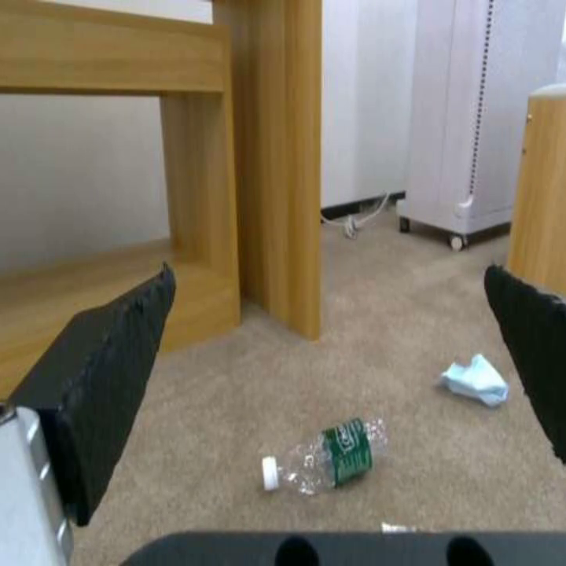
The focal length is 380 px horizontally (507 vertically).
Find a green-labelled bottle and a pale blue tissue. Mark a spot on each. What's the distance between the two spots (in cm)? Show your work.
Green-labelled bottle: pixel (328, 460), depth ≈ 42.9 cm
Pale blue tissue: pixel (478, 380), depth ≈ 54.1 cm
Difference across the image ≈ 22.6 cm
Depth difference = 54.1 - 42.9 = 11.2 cm
Straight-line distance = sqrt(difference across the image^2 + depth difference^2) = sqrt(22.6^2 + 11.2^2) = 25.2 cm
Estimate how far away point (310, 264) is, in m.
0.683
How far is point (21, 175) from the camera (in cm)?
85.5
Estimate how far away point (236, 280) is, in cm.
73.9
